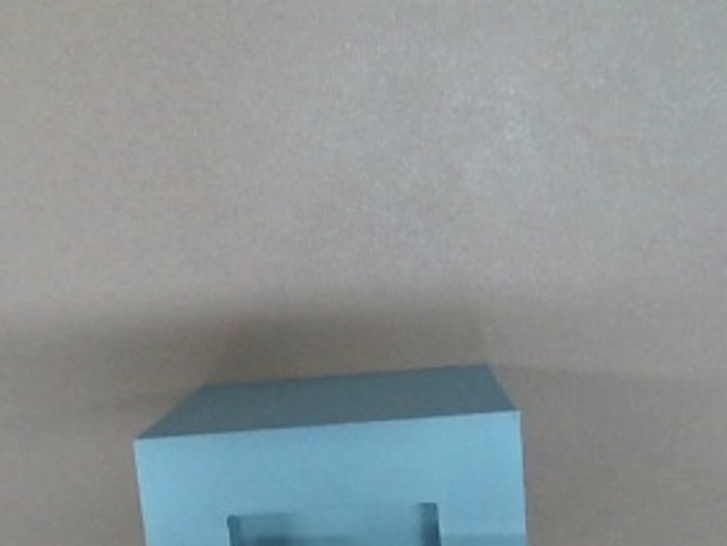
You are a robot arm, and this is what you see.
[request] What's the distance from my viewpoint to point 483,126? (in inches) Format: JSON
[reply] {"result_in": 11.8}
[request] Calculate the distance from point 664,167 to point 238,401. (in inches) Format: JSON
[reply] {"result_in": 5.6}
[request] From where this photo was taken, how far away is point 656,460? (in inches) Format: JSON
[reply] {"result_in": 11.9}
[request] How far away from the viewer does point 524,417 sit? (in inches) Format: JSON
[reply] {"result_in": 11.9}
